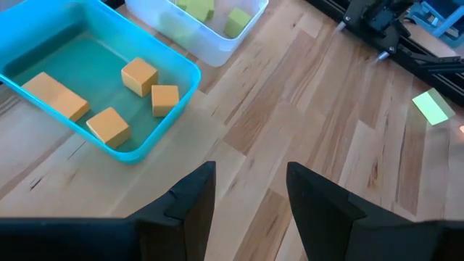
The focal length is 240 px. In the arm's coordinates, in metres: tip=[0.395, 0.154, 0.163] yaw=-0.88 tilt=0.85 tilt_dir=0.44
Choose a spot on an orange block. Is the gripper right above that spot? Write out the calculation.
Orange block: at (42, 86)
Going straight down, the gripper lands at: (200, 218)
Offset right in the image ~ -0.184 m
Offset up in the image ~ 0.125 m
Image right, in the arm's axes = (cos(yaw), sin(yaw)) = (cos(-0.88), sin(-0.88)) = (0.637, -0.771)
Image up, in the arm's axes = (-sin(yaw), cos(yaw)) = (0.771, 0.637)
Move = offset right * image right + offset up * image up = -0.184 * (0.637, -0.771) + 0.125 * (0.771, 0.637) = (-0.021, 0.221) m
New position = tip + move = (0.395, 0.154) + (-0.021, 0.221) = (0.374, 0.375) m
Length of the move = sqrt((-0.021)**2 + 0.221**2) = 0.222 m
Lined up (within 0.02 m)? 0.222 >= 0.02, so no
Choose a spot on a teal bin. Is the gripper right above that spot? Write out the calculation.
Teal bin: at (69, 39)
Going straight down, the gripper lands at: (200, 218)
Offset right in the image ~ -0.184 m
Offset up in the image ~ 0.208 m
Image right, in the arm's axes = (cos(yaw), sin(yaw)) = (cos(-0.88), sin(-0.88)) = (0.637, -0.771)
Image up, in the arm's axes = (-sin(yaw), cos(yaw)) = (0.771, 0.637)
Move = offset right * image right + offset up * image up = -0.184 * (0.637, -0.771) + 0.208 * (0.771, 0.637) = (0.043, 0.274) m
New position = tip + move = (0.395, 0.154) + (0.043, 0.274) = (0.438, 0.428) m
Length of the move = sqrt(0.043**2 + 0.274**2) = 0.277 m
Lined up (within 0.02 m)? 0.277 >= 0.02, so no
